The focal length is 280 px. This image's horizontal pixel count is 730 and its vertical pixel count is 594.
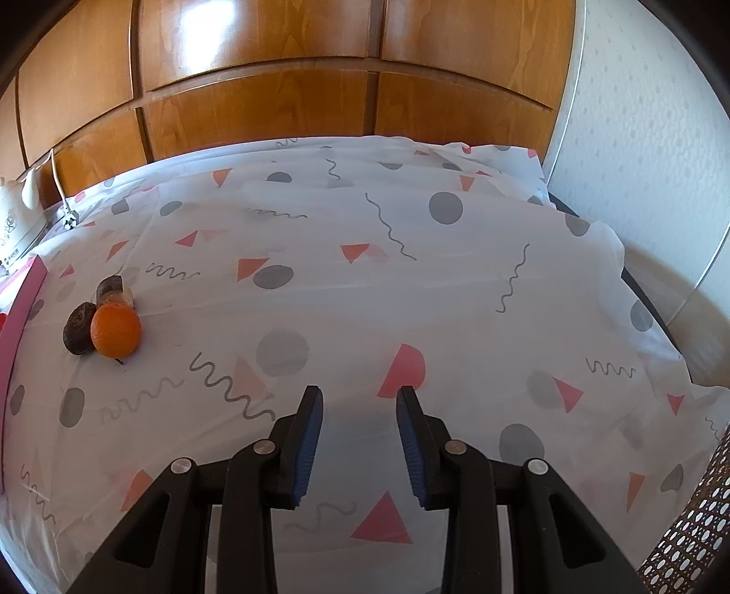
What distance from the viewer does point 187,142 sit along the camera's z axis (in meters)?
0.336

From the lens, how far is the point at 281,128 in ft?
1.187

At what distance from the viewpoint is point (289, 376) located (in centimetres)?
14.9

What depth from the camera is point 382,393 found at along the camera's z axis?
14.5 centimetres

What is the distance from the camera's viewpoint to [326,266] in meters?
0.212

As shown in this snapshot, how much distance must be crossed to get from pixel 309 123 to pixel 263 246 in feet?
0.938

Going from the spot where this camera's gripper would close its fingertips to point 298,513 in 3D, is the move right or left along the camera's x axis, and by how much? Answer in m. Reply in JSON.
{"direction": "left", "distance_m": 0.028}

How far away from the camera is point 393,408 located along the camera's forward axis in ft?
0.458

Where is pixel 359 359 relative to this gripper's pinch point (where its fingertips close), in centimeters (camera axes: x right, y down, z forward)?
(-0.1, -1.4, 2.9)

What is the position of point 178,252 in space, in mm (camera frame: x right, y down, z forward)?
(-169, -62, 219)

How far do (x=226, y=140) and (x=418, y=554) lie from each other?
53.5 centimetres

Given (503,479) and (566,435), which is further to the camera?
(566,435)

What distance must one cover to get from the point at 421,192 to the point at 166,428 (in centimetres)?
26.8

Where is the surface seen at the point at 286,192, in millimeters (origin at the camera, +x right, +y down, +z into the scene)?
(-81, -141, 283)

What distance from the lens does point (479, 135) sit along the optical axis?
401 millimetres

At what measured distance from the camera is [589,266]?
203 millimetres

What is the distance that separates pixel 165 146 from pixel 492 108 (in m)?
0.581

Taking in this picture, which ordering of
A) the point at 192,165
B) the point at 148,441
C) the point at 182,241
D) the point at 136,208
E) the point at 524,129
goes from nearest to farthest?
the point at 148,441
the point at 182,241
the point at 136,208
the point at 192,165
the point at 524,129

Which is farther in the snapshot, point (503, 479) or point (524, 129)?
point (524, 129)

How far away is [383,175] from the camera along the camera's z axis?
0.296 m

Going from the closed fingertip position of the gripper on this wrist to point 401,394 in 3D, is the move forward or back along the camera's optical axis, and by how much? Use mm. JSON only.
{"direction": "back", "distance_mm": 19}

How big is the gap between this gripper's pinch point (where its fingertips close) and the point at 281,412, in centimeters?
4.2

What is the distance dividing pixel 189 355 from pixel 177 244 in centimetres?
14.3

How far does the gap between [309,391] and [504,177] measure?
41.8cm

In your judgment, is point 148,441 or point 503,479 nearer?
point 503,479

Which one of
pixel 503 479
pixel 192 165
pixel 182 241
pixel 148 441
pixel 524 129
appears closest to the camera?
pixel 503 479

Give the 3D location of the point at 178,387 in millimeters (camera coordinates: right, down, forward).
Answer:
(-106, 40, 137)
